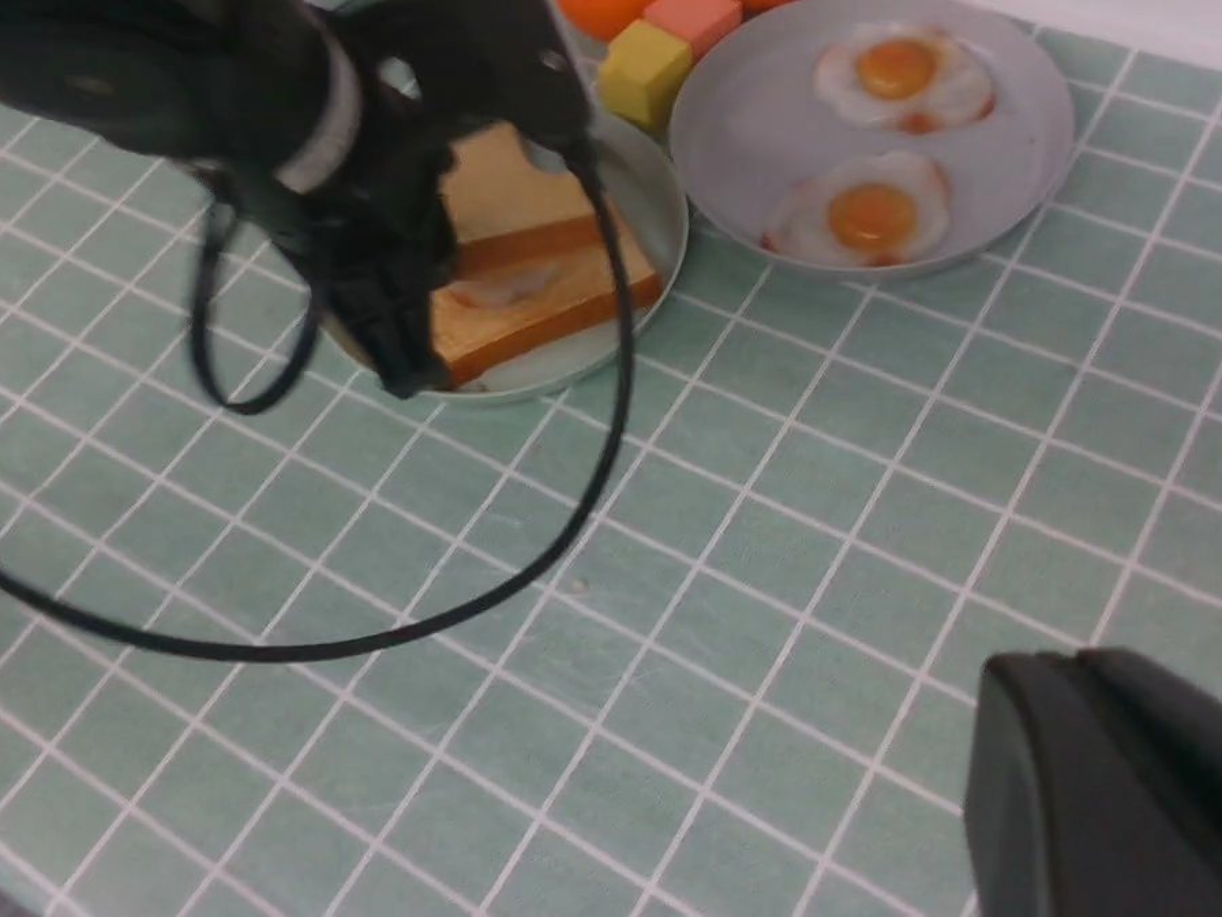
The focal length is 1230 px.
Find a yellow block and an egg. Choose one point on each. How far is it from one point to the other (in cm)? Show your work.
Yellow block: pixel (649, 59), depth ~ 61.5 cm
Egg: pixel (862, 216), depth ~ 57.5 cm
Offset in the image plane ~ 12.9 cm
Depth offset = 61.5 - 57.5 = 4.0 cm
Straight-line distance = sqrt(offset in the image plane**2 + depth offset**2) = sqrt(12.9**2 + 4.0**2) = 13.5 cm
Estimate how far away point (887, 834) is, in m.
0.441
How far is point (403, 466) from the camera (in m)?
0.564
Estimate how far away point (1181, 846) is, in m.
0.086
